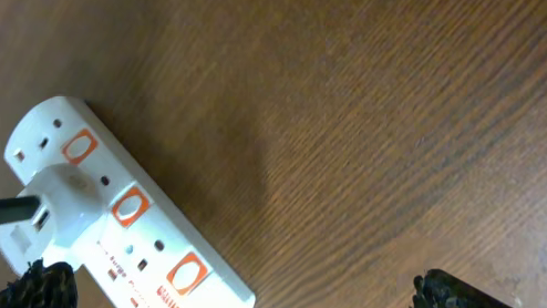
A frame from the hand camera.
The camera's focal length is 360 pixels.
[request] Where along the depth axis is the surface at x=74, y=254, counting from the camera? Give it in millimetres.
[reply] The z-distance from the camera to the surface at x=74, y=254 is 210 mm.
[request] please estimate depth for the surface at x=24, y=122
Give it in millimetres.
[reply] The surface at x=24, y=122 is at a depth of 244 mm.
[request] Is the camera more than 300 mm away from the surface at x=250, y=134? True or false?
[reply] False
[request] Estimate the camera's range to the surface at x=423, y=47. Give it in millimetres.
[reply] Measured from the camera, the surface at x=423, y=47 is 195 mm away.
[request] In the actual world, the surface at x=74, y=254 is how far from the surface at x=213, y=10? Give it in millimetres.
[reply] Taking depth into account, the surface at x=74, y=254 and the surface at x=213, y=10 are 176 mm apart.
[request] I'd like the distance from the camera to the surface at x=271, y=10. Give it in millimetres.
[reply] Looking through the camera, the surface at x=271, y=10 is about 220 mm away.
